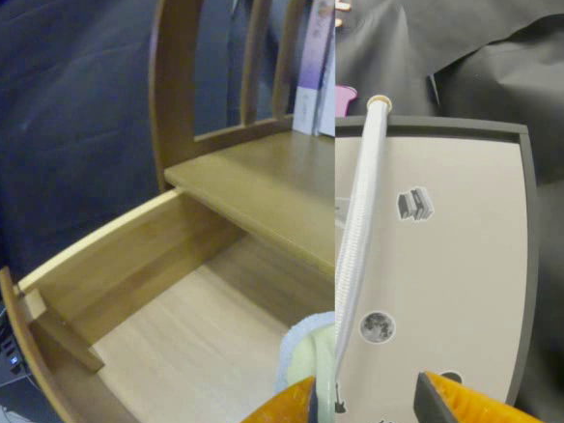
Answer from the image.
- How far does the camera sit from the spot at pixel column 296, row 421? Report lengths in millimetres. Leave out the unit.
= 86
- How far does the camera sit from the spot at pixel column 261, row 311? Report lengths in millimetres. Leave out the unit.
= 273
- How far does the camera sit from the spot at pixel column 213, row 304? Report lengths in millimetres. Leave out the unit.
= 276
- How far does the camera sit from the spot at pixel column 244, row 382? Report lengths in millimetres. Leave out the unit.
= 207
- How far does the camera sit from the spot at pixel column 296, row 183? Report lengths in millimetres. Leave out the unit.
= 246
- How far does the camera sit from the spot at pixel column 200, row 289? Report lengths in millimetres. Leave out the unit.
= 291
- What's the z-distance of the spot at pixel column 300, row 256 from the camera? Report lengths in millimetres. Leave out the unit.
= 172
